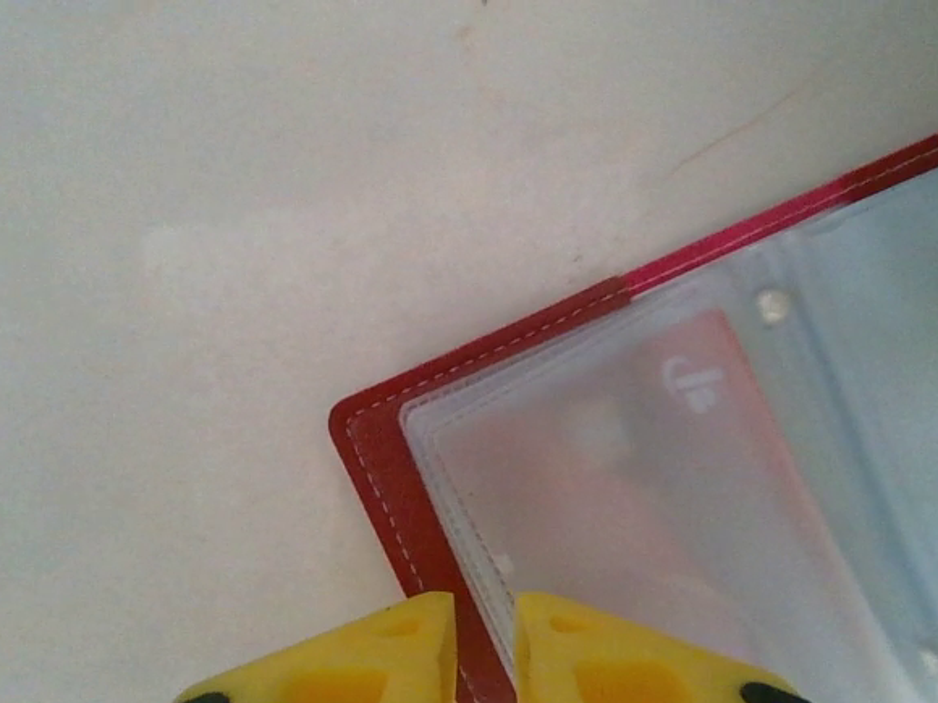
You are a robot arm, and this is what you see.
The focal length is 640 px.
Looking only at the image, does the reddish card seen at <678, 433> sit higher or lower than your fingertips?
higher

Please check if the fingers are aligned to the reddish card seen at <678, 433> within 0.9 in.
no

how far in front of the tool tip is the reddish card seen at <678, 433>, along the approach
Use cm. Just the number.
3.2

